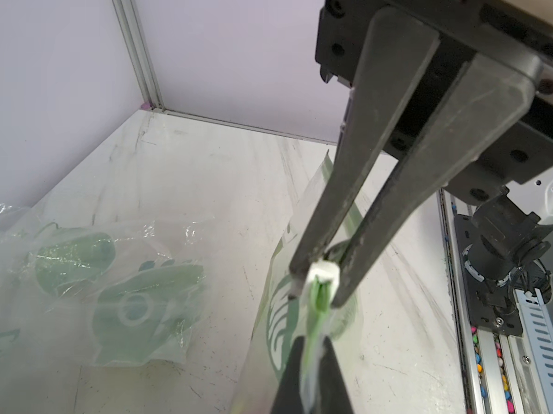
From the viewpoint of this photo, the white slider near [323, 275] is 3.7 inches away.
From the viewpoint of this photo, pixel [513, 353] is 16.2 inches away.
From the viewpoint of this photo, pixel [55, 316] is 18.5 inches away.
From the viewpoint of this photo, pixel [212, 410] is 15.5 inches away.
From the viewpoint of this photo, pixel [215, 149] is 27.4 inches away.
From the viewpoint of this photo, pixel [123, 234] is 21.9 inches away.
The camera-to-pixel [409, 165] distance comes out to 3.6 inches.
